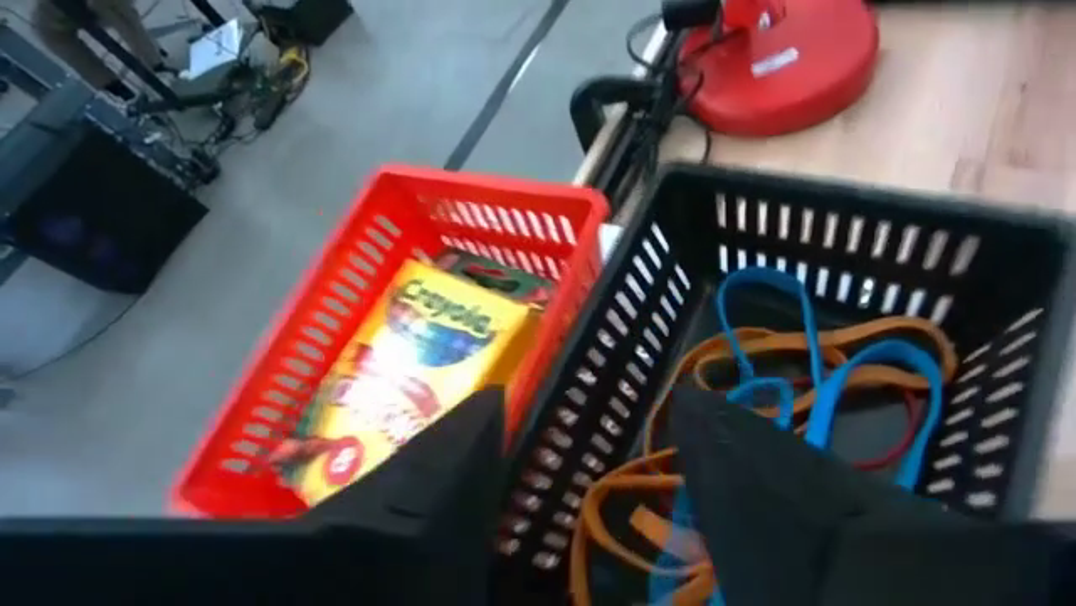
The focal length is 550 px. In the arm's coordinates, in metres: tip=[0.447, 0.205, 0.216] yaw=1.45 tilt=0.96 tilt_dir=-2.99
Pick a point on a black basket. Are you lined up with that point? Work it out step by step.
Black basket: pixel (875, 303)
Going straight down, the gripper lands at: (663, 489)
Offset right in the image: about 0.073 m
Offset up in the image: about 0.050 m
Image right, in the arm's axes = (cos(yaw), sin(yaw)) = (cos(1.45), sin(1.45)) = (0.121, 0.993)
Image up, in the arm's axes = (-sin(yaw), cos(yaw)) = (-0.993, 0.121)
Move = offset right * image right + offset up * image up = 0.073 * (0.121, 0.993) + 0.050 * (-0.993, 0.121) = (-0.041, 0.079) m
Goal = tip + move = (0.447, 0.205) + (-0.041, 0.079) = (0.406, 0.284) m
Length of the move = sqrt((-0.041)^2 + 0.079^2) = 0.089 m
Lined up (within 0.02 m)? 0.089 >= 0.02, so no
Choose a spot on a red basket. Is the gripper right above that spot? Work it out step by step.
Red basket: pixel (362, 320)
Going straight down, the gripper lands at: (663, 489)
Offset right in the image: about -0.111 m
Offset up in the image: about 0.072 m
Image right, in the arm's axes = (cos(yaw), sin(yaw)) = (cos(1.45), sin(1.45)) = (0.121, 0.993)
Image up, in the arm's axes = (-sin(yaw), cos(yaw)) = (-0.993, 0.121)
Move = offset right * image right + offset up * image up = -0.111 * (0.121, 0.993) + 0.072 * (-0.993, 0.121) = (-0.085, -0.102) m
Goal = tip + move = (0.447, 0.205) + (-0.085, -0.102) = (0.362, 0.103) m
Length of the move = sqrt((-0.085)^2 + (-0.102)^2) = 0.133 m
Lined up (within 0.02 m)? 0.133 >= 0.02, so no
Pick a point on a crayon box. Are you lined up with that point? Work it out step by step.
Crayon box: pixel (421, 344)
Going straight down, the gripper lands at: (663, 489)
Offset right in the image: about -0.076 m
Offset up in the image: about 0.052 m
Image right, in the arm's axes = (cos(yaw), sin(yaw)) = (cos(1.45), sin(1.45)) = (0.121, 0.993)
Image up, in the arm's axes = (-sin(yaw), cos(yaw)) = (-0.993, 0.121)
Move = offset right * image right + offset up * image up = -0.076 * (0.121, 0.993) + 0.052 * (-0.993, 0.121) = (-0.061, -0.069) m
Goal = tip + move = (0.447, 0.205) + (-0.061, -0.069) = (0.386, 0.136) m
Length of the move = sqrt((-0.061)^2 + (-0.069)^2) = 0.092 m
Lined up (within 0.02 m)? 0.092 >= 0.02, so no
